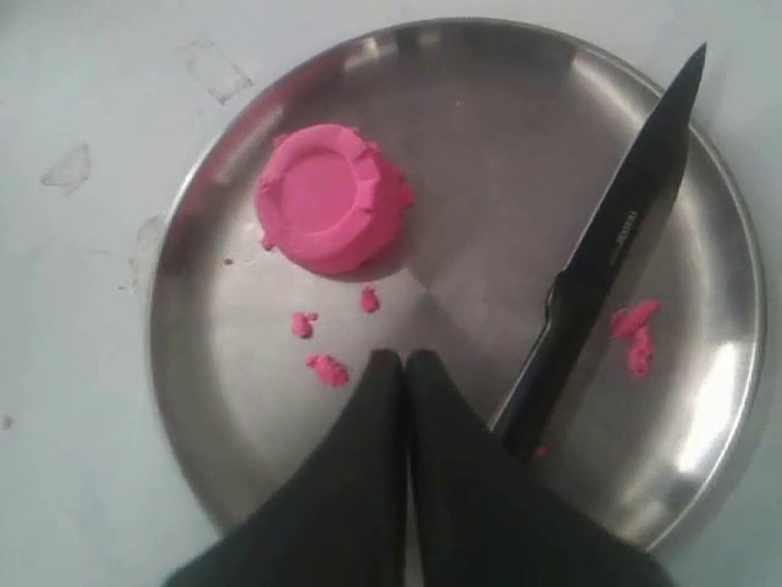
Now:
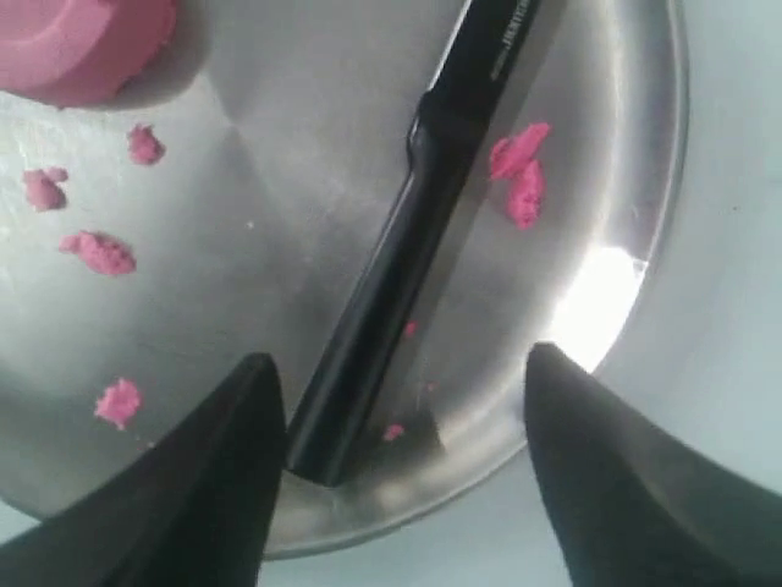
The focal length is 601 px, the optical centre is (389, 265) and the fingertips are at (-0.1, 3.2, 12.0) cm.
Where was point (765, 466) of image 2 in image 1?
out of view
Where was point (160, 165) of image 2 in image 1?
[376, 314]
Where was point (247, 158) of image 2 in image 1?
[435, 312]
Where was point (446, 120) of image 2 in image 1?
[575, 289]
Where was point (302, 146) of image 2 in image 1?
[469, 306]
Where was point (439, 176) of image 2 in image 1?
[569, 326]
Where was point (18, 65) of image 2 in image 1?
[310, 246]
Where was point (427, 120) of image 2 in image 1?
[560, 288]
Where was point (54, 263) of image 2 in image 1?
[298, 374]
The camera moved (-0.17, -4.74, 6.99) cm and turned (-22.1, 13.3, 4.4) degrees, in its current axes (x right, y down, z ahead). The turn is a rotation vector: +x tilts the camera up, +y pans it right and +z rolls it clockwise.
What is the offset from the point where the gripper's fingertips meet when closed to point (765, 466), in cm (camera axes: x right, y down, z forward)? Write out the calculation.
In image 1: out of view, so can't triangulate
Estimated depth ≈ 20.5 cm
Right of the camera = (x − centre x) × depth / focal length = (765 − 389) × 20.5 / 601 = 12.8 cm
Down from the camera = (y − centre y) × depth / focal length = (466 − 265) × 20.5 / 601 = 6.9 cm
From the fingertips = (right, down, depth) − fingertips = (12.8, 6.9, 20.5) − (-0.1, 3.2, 12.0) = (12.9, 3.7, 8.5) cm
Between the fingers? no
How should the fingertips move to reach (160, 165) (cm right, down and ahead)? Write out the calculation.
In image 1: (376, 314)
Lens distortion: small
Corrected for the turn = (376, 314) rotated by (22.1, -13.3, -4.4) degrees = (222, 80)
Parallax in y = 80 − 165 = -85 px
Pixels from centre = 80 − 265 = -185 px
Depth = (focal length × move down − pixels from centre × move ahead) / parallax = (601 × (-4.74) − (-185) × 6.99) / (-85) = (-2848.74 − (-1293.15)) / (-85) = -1555.59 / (-85) = 18.3 cm
Right of the camera = (x − centre x) × depth / focal length = (160 − 389) × 18.3 / 601 = -7.0 cm
Down from the camera = (y − centre y) × depth / focal length = (165 − 265) × 18.3 / 601 = -3.0 cm
From the fingertips = (right, down, depth) − fingertips = (-7.0, -3.0, 18.3) − (-0.1, 3.2, 12.0) = (-6.9, -6.2, 6.3) cm
Between the fingers? no
